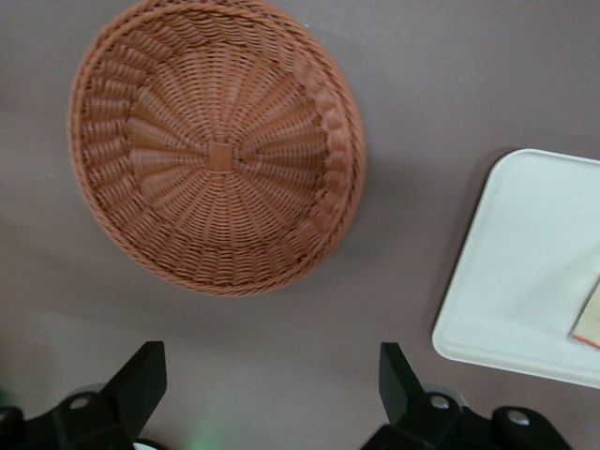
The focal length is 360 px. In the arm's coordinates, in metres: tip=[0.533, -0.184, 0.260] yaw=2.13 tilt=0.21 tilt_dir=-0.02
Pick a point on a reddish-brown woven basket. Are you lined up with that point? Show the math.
Reddish-brown woven basket: at (218, 150)
Spot straight below the gripper: (315, 204)
Offset right in the picture ≈ -0.103 m
Offset up in the picture ≈ 0.055 m
Picture right, in the arm's axes = (cos(yaw), sin(yaw)) = (cos(2.13), sin(2.13)) = (-0.531, 0.848)
Picture up, in the arm's axes = (-sin(yaw), cos(yaw)) = (-0.848, -0.531)
Move = offset right * picture right + offset up * picture up = -0.103 * (-0.531, 0.848) + 0.055 * (-0.848, -0.531) = (0.008, -0.117) m
Goal = tip + move = (0.533, -0.184) + (0.008, -0.117) = (0.541, -0.301) m
Distance to move = sqrt(0.008^2 + (-0.117)^2) = 0.117 m
Lined up (within 0.02 m)? 0.117 >= 0.02, so no
